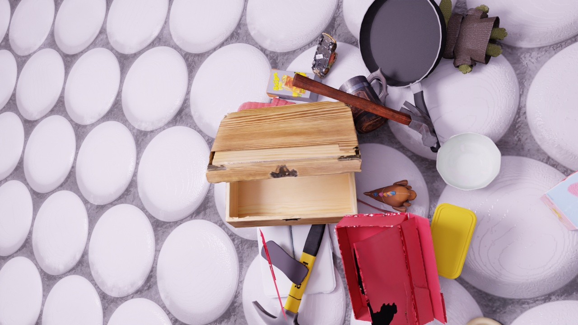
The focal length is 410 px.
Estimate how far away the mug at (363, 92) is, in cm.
92.8
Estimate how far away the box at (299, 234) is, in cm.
97.7
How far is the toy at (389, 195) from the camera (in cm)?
86.8
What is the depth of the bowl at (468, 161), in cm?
82.8
